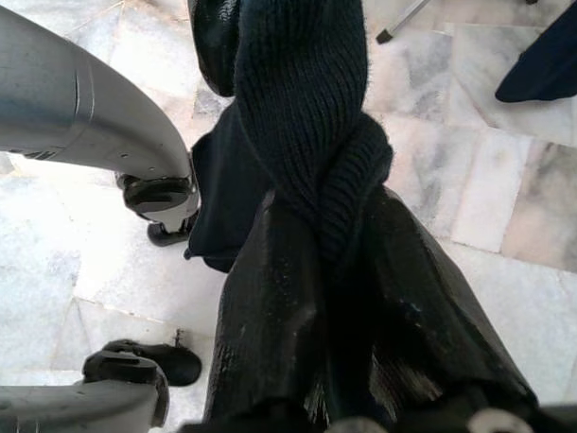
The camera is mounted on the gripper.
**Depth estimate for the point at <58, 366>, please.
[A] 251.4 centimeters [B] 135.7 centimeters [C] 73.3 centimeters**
C

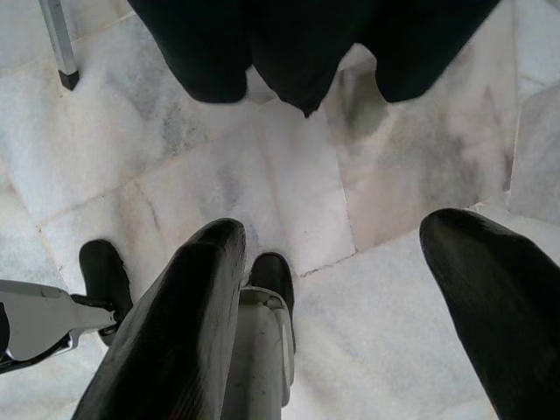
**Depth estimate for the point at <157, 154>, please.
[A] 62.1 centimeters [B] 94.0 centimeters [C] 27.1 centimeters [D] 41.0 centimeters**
A

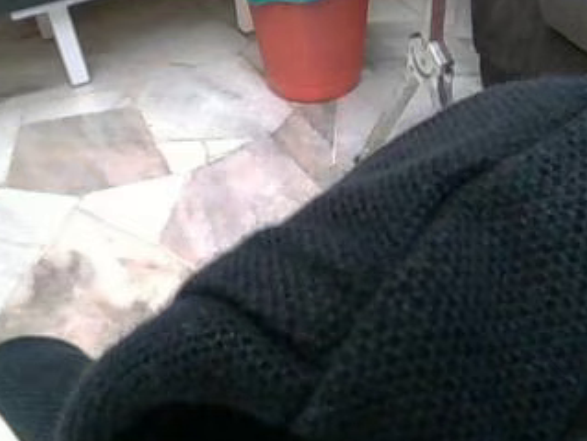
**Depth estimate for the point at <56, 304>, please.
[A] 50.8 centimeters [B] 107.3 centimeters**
B

